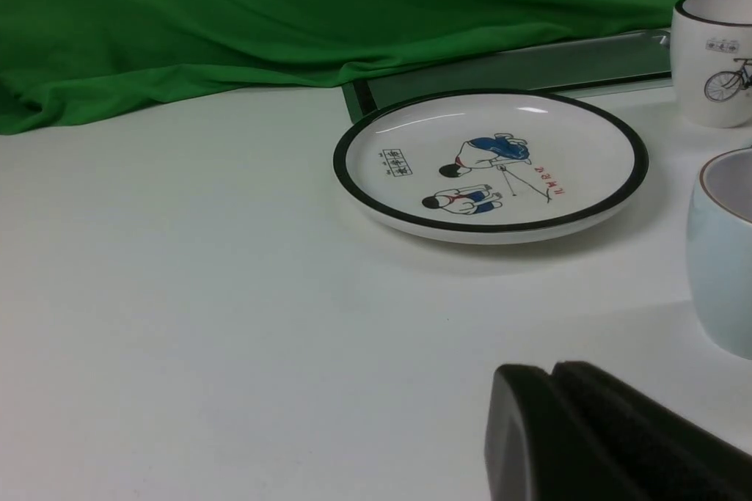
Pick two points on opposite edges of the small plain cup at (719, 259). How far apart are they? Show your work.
Physical size ≈ 8.6 cm
Edge pixels: (719, 155), (719, 345)
Apparent size = 345 − 155 = 190 px
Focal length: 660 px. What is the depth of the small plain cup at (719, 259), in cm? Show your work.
Distance from the camera = focal length × physical size ÷ apparent size = 660 × 8.6 ÷ 190 = 29.9 cm
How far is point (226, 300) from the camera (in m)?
0.382
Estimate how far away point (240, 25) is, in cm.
62.5
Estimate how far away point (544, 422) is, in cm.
9.6
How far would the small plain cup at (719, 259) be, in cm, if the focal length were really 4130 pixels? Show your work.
Distance from the camera = focal length × physical size ÷ apparent size = 4130 × 8.6 ÷ 190 = 186.9 cm
